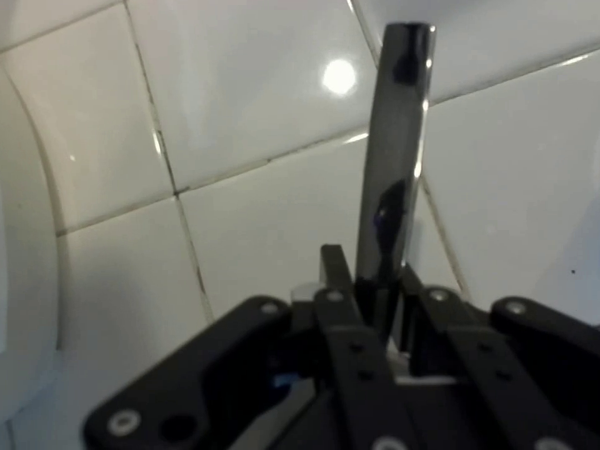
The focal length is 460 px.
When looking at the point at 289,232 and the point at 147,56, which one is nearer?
the point at 289,232

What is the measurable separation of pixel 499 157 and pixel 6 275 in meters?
0.210

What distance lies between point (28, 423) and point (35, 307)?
68mm

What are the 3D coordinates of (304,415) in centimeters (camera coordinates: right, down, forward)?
(0.1, 3.7, 8.8)

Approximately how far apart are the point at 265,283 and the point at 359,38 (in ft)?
0.408

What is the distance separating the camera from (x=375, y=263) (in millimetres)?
141

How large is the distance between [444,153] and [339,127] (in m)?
0.049

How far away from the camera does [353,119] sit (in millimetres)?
215

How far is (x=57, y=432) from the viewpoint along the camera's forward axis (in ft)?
0.706

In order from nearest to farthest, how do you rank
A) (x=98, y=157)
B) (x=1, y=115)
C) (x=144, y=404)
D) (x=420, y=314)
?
(x=144, y=404), (x=420, y=314), (x=1, y=115), (x=98, y=157)

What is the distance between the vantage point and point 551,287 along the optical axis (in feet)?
0.634

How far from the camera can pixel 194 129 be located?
0.742 feet

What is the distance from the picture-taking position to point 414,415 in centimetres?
8.6

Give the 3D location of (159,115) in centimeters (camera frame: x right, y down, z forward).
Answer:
(-7.1, -5.6, 23.0)

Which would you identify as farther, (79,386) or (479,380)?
(79,386)

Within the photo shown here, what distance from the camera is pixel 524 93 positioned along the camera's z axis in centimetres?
20.6

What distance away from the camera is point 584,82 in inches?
7.98

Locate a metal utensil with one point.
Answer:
(394, 144)
